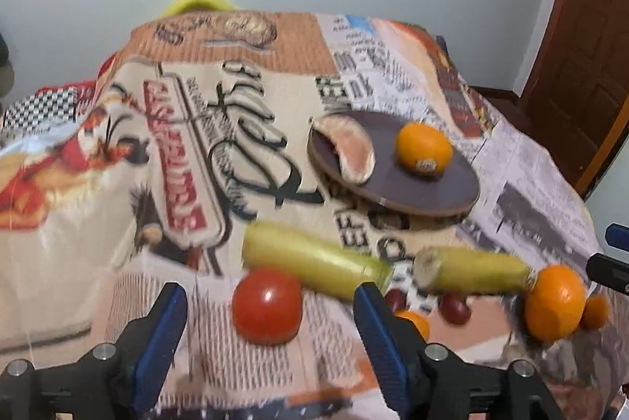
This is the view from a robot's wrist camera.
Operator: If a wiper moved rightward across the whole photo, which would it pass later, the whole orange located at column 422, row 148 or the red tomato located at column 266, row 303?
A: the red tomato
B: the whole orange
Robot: B
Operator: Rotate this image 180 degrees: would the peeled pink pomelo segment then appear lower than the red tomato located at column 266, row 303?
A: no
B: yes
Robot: B
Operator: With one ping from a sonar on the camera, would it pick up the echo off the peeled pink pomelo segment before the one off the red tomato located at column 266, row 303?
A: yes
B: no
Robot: B
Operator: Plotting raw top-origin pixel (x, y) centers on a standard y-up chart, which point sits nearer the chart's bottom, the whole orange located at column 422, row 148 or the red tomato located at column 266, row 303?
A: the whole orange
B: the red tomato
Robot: A
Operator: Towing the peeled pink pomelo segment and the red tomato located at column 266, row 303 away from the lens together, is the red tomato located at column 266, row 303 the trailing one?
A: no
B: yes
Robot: B
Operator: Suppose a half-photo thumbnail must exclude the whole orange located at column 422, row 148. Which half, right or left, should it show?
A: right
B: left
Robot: B
